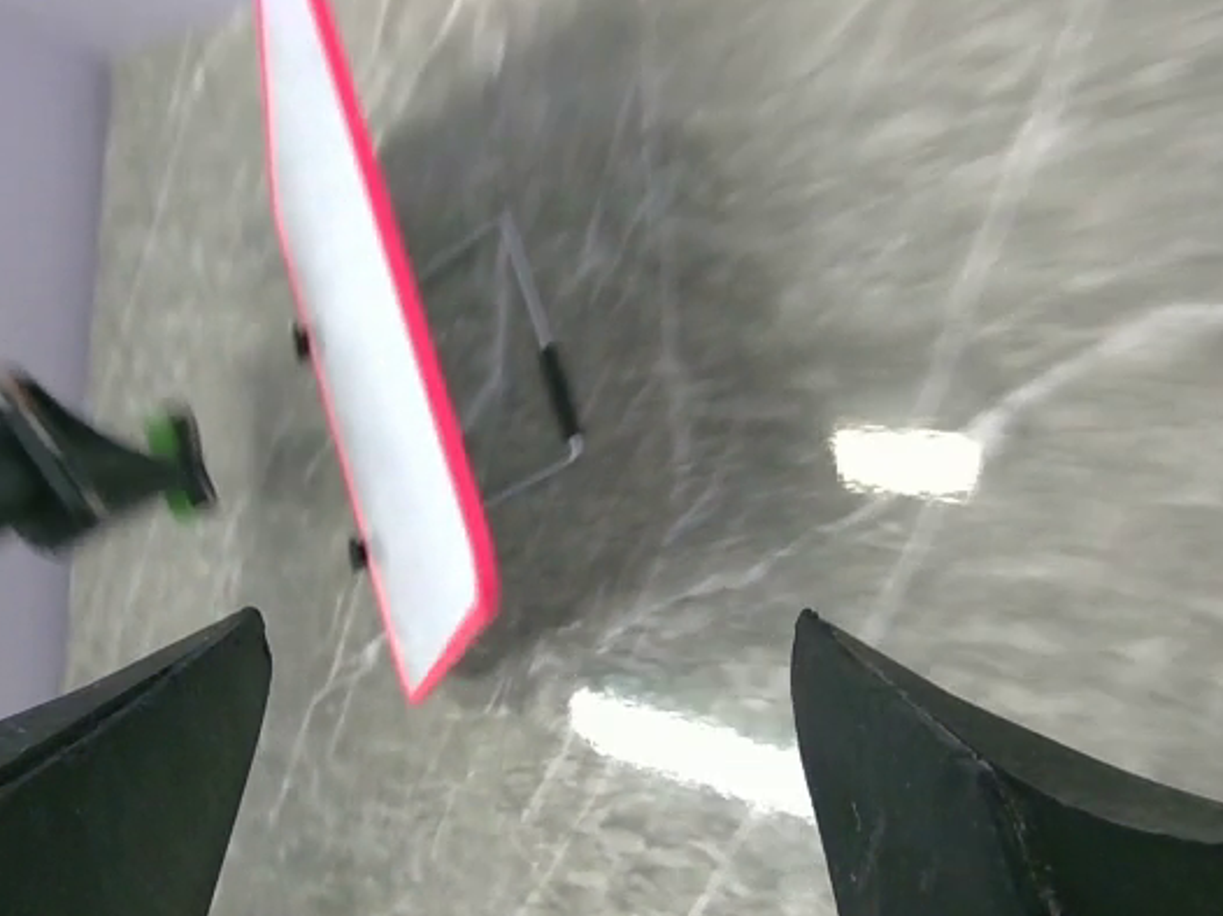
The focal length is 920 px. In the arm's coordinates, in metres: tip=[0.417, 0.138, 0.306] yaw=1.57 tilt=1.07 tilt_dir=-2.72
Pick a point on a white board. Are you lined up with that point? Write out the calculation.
White board: at (412, 401)
Going straight down, the gripper lands at: (962, 597)
Offset right in the image: about -0.130 m
Offset up in the image: about 0.068 m
Image right, in the arm's axes = (cos(yaw), sin(yaw)) = (cos(1.57), sin(1.57)) = (0.001, 1.000)
Image up, in the arm's axes = (-sin(yaw), cos(yaw)) = (-1.000, 0.001)
Move = offset right * image right + offset up * image up = -0.130 * (0.001, 1.000) + 0.068 * (-1.000, 0.001) = (-0.068, -0.130) m
Target = tip + move = (0.417, 0.138) + (-0.068, -0.130) = (0.349, 0.008) m
Length of the move = sqrt((-0.068)^2 + (-0.130)^2) = 0.147 m
Lined up (within 0.02 m)? 0.147 >= 0.02, so no
